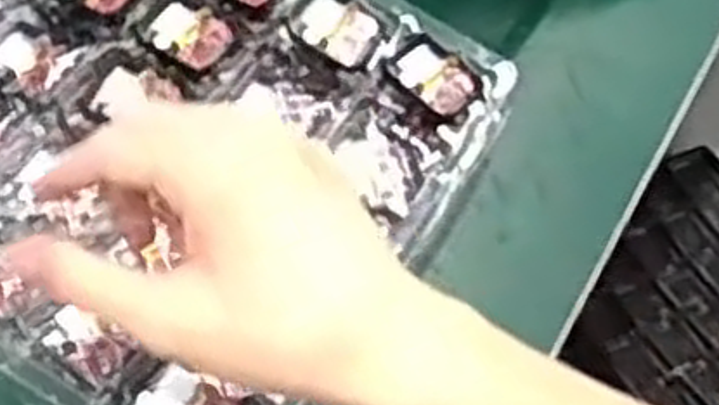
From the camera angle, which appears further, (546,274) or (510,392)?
(546,274)

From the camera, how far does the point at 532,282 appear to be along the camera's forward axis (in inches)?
24.64

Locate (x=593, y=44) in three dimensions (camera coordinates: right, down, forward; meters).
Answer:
(0.124, -0.085, 0.715)

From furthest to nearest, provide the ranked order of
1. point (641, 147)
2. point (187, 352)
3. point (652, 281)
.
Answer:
point (652, 281) → point (641, 147) → point (187, 352)

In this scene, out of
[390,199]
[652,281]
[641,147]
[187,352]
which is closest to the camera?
[187,352]

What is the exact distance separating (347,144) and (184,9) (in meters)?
0.101

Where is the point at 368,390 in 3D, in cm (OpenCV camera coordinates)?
(0.3, 6.3, 43.2)

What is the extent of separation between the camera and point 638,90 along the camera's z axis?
69.0 cm

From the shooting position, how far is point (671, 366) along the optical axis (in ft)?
4.507

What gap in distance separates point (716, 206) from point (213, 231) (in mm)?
1214

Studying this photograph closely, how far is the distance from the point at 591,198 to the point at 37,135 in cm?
27.5

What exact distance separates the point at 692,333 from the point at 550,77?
2.545 ft

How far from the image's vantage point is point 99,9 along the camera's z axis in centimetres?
61.3

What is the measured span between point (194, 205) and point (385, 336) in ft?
0.264

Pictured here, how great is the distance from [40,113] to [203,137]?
0.178m

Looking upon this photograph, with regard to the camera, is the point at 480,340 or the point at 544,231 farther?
the point at 544,231

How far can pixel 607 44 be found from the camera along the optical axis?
0.714 meters

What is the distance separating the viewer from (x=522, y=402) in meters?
0.442

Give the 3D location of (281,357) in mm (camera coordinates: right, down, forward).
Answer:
(-26, 52, 425)

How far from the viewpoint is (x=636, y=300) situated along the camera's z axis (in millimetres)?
1427

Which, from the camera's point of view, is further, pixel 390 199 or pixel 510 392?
pixel 390 199

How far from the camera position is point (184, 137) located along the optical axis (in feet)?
1.423

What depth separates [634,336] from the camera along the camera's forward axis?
4.561 ft
